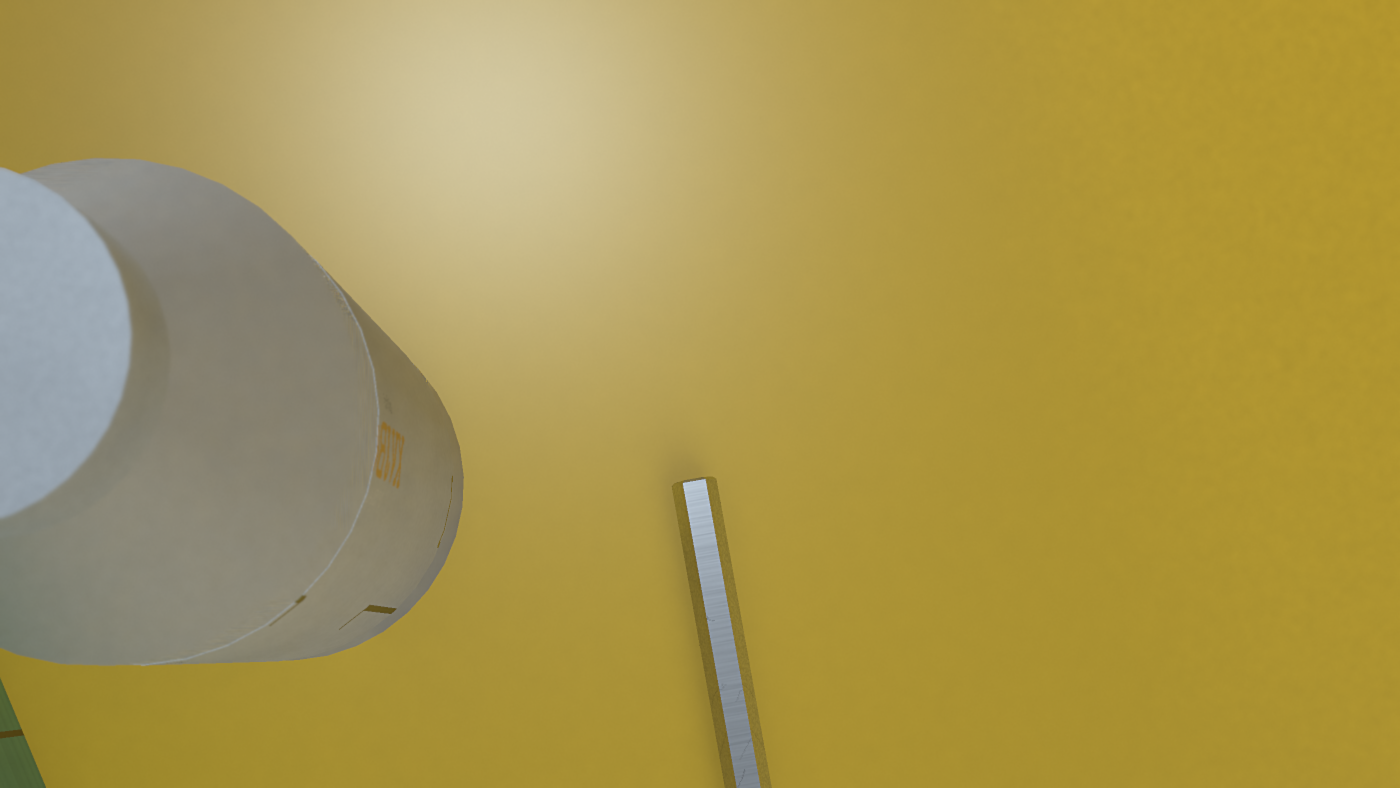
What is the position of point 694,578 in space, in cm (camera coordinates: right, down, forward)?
(-0.1, 2.7, 31.2)

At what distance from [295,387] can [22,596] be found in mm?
32

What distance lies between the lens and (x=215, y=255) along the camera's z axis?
0.202m

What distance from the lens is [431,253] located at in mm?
323

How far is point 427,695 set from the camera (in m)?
0.315

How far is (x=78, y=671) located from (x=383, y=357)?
100 millimetres

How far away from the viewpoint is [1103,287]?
0.323 metres

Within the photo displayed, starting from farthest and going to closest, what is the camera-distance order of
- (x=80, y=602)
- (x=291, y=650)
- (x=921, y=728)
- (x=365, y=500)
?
(x=921, y=728) → (x=291, y=650) → (x=365, y=500) → (x=80, y=602)

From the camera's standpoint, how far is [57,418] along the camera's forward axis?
0.553 ft

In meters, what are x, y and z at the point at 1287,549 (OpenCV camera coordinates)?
(0.089, 0.024, 0.318)

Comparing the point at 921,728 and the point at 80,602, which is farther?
the point at 921,728

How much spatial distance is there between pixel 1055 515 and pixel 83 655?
159 millimetres

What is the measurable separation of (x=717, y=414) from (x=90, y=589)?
13.7 centimetres

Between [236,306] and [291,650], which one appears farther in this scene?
[291,650]

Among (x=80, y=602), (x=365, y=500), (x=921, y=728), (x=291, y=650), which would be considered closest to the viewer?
(x=80, y=602)

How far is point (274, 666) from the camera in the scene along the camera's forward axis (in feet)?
1.033

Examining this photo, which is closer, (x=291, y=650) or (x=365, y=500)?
(x=365, y=500)

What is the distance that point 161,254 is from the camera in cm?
19.4

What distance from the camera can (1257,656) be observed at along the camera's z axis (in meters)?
0.316

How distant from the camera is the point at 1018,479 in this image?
0.319 m

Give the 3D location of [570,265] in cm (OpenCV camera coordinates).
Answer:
(-2.0, -2.0, 32.3)

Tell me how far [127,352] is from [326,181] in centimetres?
15.8

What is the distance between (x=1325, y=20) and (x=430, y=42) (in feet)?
0.457
